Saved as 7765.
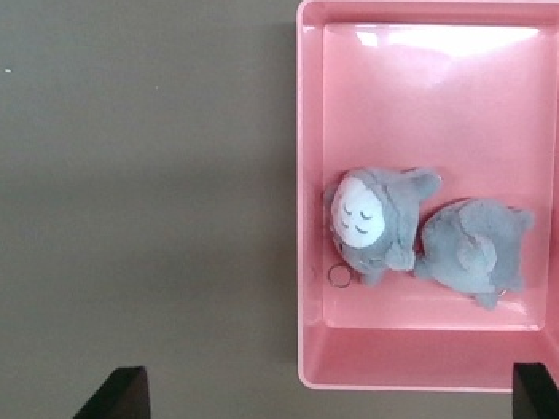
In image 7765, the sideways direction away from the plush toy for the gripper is left.
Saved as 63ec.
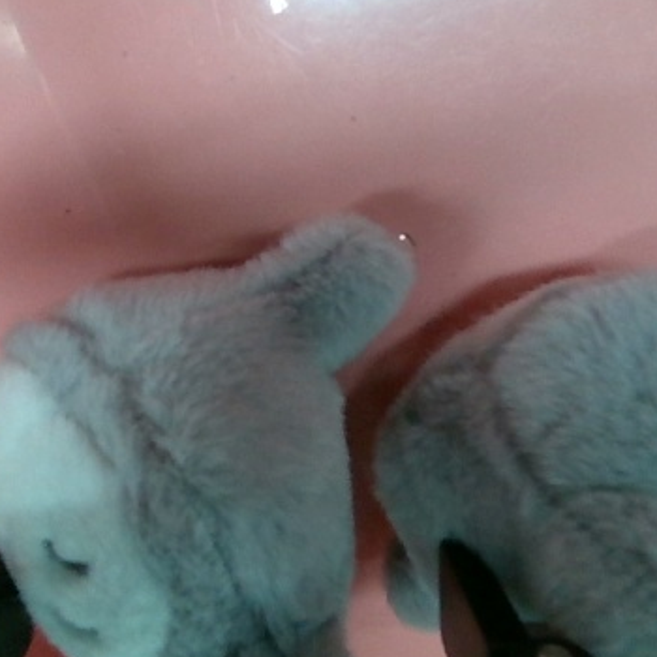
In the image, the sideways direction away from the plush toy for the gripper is left.
